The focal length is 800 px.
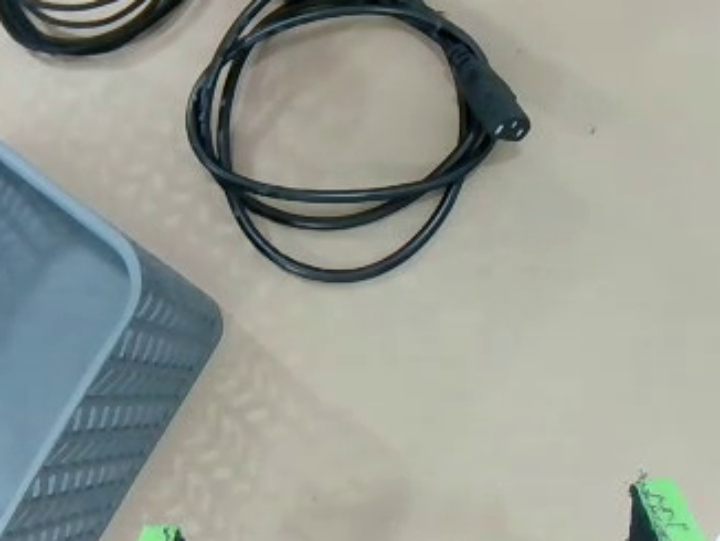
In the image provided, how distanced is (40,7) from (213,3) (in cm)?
11.0

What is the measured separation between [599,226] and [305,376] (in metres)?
0.168

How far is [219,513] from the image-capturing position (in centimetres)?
39.6

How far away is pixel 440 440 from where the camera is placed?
38.8 centimetres

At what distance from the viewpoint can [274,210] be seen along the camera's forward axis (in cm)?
40.8

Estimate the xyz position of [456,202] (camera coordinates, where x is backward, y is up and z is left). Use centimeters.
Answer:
(-40.7, 3.5, -4.9)

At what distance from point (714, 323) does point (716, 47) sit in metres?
0.155

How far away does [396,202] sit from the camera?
40.2cm

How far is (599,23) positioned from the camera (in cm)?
41.4

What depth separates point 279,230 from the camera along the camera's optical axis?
0.414 m

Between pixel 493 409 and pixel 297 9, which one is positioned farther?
pixel 297 9

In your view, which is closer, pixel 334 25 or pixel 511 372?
pixel 511 372

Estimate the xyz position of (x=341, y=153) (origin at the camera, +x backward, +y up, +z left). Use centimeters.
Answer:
(-41.8, 6.2, 1.0)

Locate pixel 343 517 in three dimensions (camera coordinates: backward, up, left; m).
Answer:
(-0.388, -0.124, 0.009)

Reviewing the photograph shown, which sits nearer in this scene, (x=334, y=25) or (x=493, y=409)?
(x=493, y=409)

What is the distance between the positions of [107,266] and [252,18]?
0.160 m

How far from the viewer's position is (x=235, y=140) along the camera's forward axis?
0.426m

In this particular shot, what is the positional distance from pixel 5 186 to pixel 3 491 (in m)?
0.177

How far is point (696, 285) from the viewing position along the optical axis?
15.15 inches

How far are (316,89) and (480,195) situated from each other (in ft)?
0.346

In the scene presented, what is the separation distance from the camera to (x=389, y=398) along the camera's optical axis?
1.295 ft
